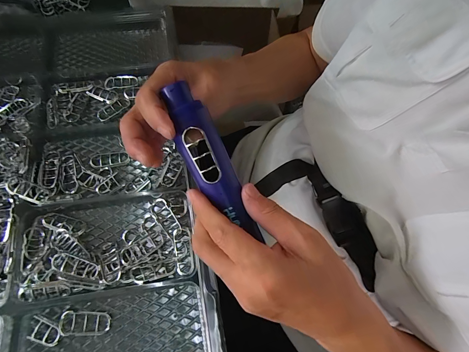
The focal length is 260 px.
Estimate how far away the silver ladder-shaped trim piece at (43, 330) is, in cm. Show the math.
Opposite edges: (28, 335), (61, 335)
True size: about 3.5 cm
Size in pixels = 61 - 28 = 33 px
Distance from the camera = focal length * true size / size in pixels = 260 * 3.5 / 33 = 27.6 cm
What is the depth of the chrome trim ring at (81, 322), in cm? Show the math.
Opposite edges: (58, 323), (111, 323)
True size: about 5.7 cm
Size in pixels = 111 - 58 = 53 px
Distance from the camera = focal length * true size / size in pixels = 260 * 5.7 / 53 = 28.0 cm
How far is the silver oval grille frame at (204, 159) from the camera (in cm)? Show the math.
Opposite edges: (188, 128), (214, 183)
True size: about 5.1 cm
Size in pixels = sqrt((214 - 188)^2 + (183 - 128)^2) = 61 px
Distance from the camera = focal length * true size / size in pixels = 260 * 5.1 / 61 = 21.7 cm
